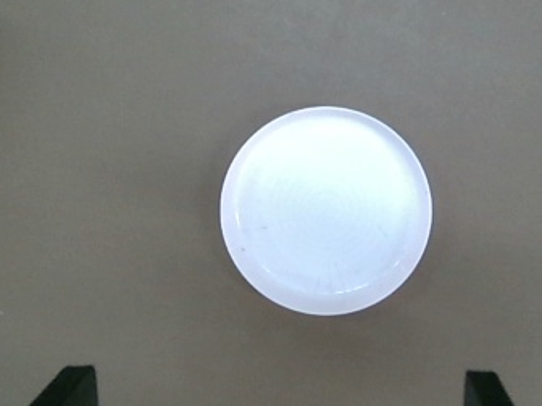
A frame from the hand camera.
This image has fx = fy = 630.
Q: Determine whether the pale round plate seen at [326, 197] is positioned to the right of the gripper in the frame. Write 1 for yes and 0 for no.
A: 1
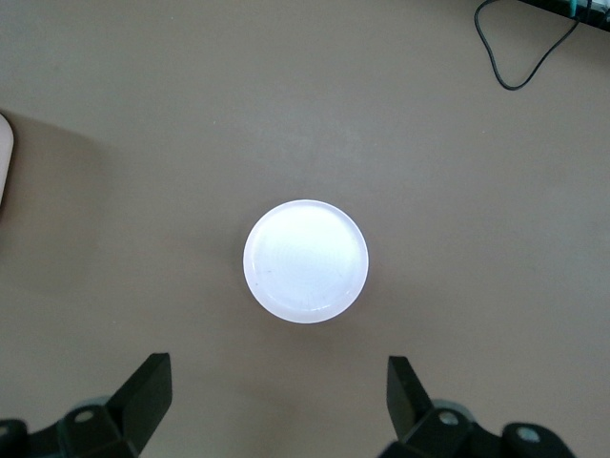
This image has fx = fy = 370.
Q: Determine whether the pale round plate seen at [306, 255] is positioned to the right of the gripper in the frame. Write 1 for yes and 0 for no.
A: 1
